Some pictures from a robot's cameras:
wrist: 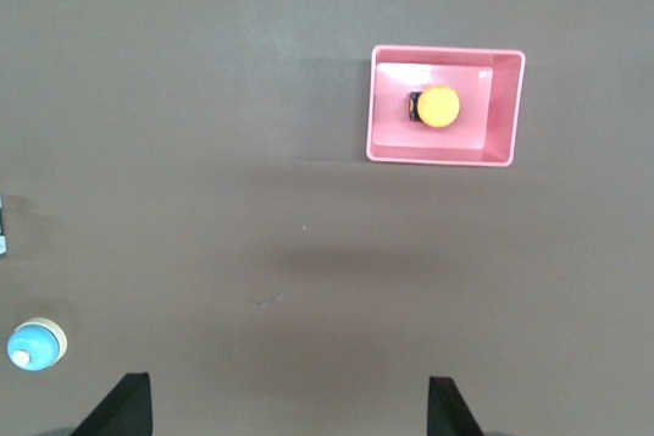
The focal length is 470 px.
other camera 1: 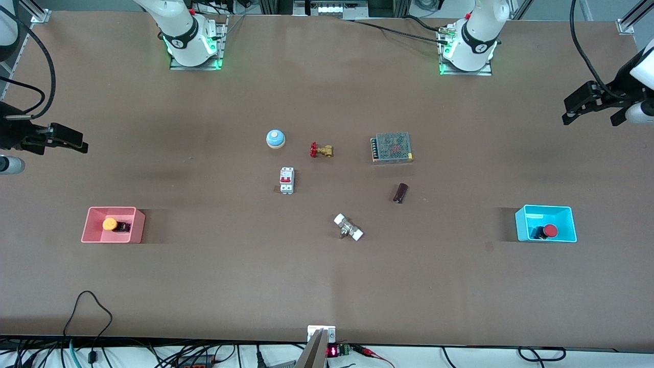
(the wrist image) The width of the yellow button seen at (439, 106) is 40 millimetres.
